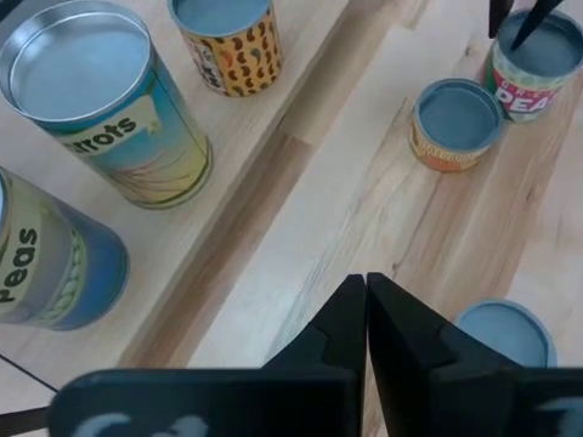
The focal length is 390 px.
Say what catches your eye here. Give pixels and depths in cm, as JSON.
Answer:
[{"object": "short orange can", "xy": [456, 121], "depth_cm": 28.6}]

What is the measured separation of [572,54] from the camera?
26.7 centimetres

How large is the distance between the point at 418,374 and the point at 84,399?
0.152 feet

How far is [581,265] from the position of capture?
26.7 cm

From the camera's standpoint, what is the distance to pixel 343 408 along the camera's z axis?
0.116 feet

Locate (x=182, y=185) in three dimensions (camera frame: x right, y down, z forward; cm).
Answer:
(-6.6, -2.1, 25.0)

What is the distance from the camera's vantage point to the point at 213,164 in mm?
271

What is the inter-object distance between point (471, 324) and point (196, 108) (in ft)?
0.78

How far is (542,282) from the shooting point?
266 mm

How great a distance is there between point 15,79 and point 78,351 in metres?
0.15

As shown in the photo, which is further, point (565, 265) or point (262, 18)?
point (565, 265)

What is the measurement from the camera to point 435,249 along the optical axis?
0.929 ft

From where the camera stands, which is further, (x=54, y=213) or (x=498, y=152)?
(x=498, y=152)

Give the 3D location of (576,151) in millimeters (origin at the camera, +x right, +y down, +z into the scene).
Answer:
(231, -55, 298)

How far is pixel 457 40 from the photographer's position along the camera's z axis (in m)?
0.35

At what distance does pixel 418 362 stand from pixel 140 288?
218 millimetres

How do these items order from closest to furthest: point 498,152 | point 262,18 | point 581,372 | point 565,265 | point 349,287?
point 581,372
point 349,287
point 262,18
point 565,265
point 498,152

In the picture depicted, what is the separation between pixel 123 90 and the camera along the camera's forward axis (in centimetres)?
17.9
